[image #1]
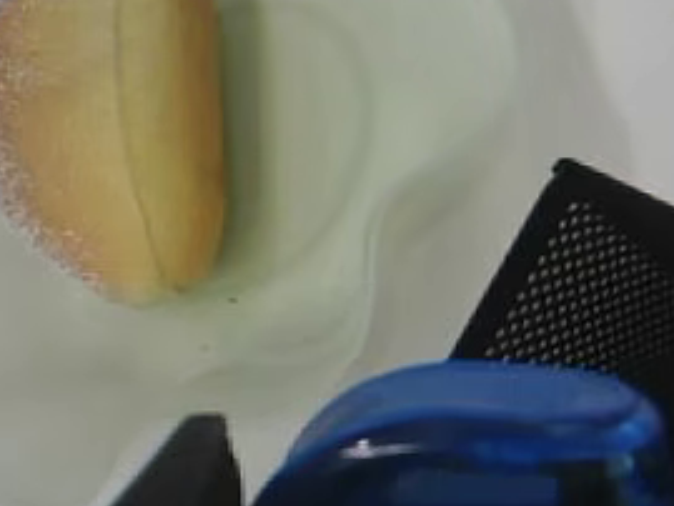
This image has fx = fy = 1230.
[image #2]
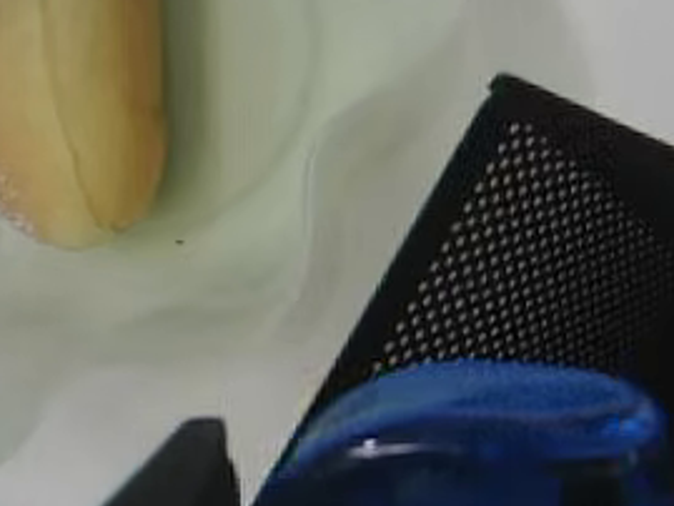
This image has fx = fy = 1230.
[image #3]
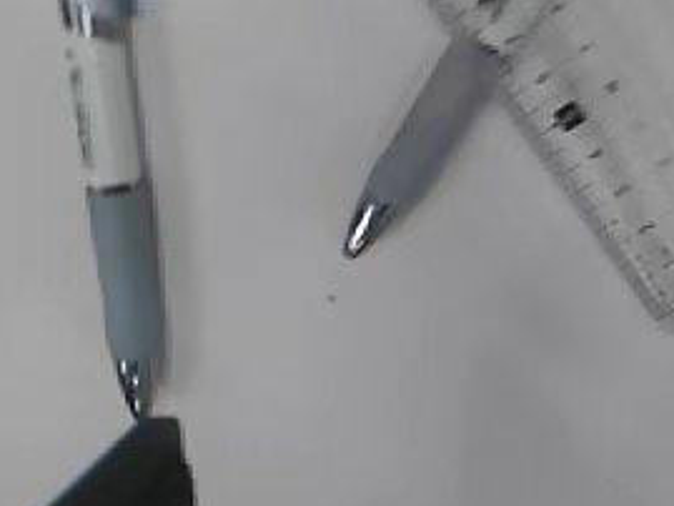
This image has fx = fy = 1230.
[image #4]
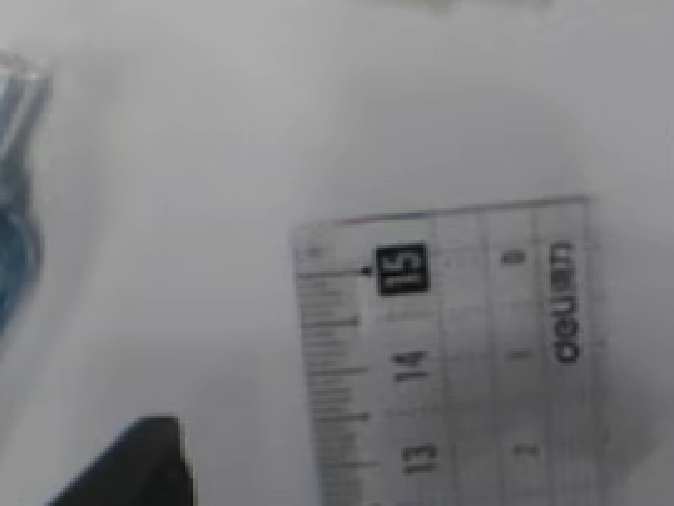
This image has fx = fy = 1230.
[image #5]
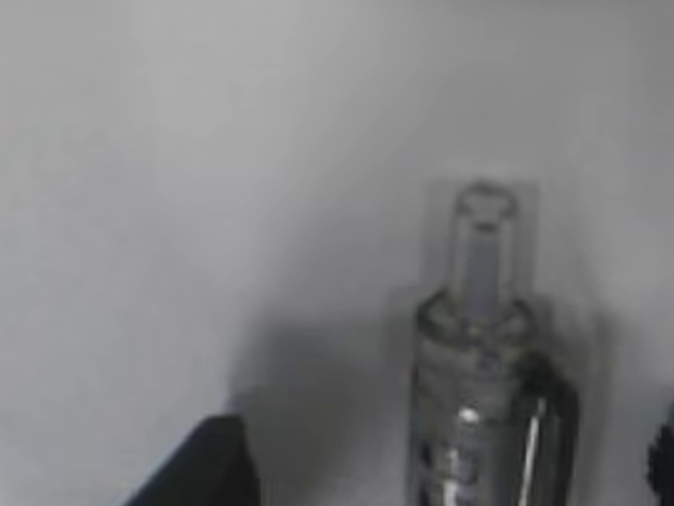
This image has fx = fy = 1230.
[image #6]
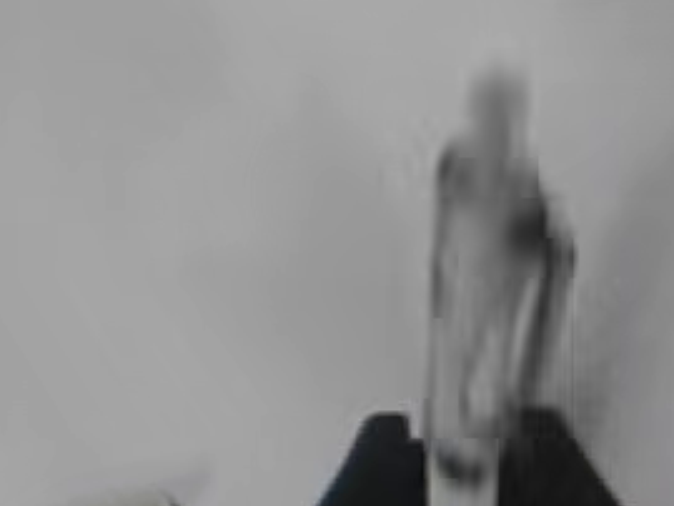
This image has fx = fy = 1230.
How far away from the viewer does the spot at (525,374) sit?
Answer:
201 mm
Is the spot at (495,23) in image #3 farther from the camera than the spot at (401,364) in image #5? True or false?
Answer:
True
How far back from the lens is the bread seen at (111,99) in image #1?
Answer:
321 mm
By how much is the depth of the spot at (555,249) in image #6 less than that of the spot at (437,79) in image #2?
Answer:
107 mm
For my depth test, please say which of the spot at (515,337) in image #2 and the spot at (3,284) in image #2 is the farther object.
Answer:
The spot at (3,284) in image #2
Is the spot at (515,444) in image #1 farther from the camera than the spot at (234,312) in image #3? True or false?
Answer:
False
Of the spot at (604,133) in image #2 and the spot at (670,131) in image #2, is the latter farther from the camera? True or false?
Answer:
True
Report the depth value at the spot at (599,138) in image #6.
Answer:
192 mm
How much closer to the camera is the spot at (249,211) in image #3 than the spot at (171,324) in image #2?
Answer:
53 mm
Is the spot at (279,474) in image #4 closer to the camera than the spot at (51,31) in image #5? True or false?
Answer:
False
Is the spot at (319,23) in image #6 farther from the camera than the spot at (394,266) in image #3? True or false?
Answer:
False
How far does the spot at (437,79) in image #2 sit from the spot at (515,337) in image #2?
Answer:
117 mm
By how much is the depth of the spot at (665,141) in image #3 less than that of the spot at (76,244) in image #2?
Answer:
67 mm
